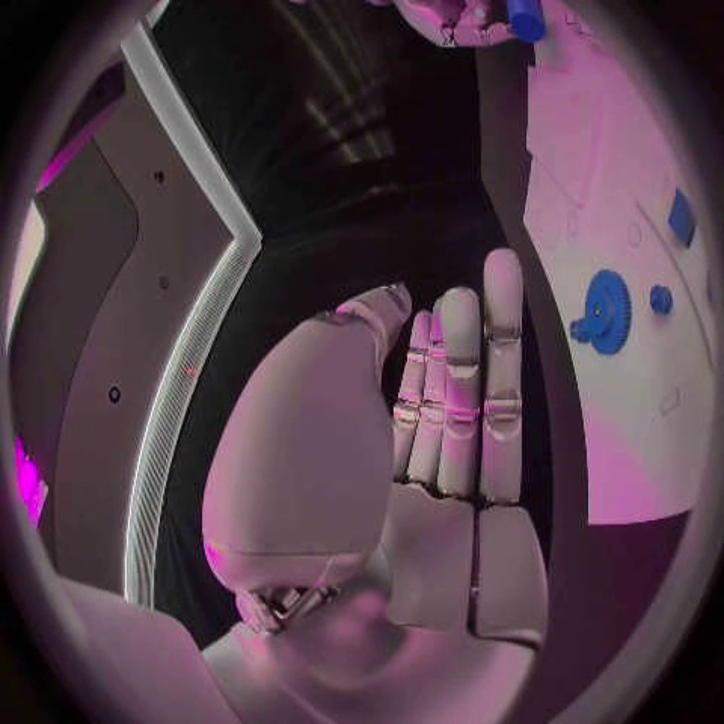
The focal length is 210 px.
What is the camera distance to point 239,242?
1.557 meters

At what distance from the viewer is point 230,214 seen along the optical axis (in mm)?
1455

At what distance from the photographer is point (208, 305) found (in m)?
1.392

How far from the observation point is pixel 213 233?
1400mm

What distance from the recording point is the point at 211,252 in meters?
1.414

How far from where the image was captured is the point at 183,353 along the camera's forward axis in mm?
1244

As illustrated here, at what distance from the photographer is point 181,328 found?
1.268 meters
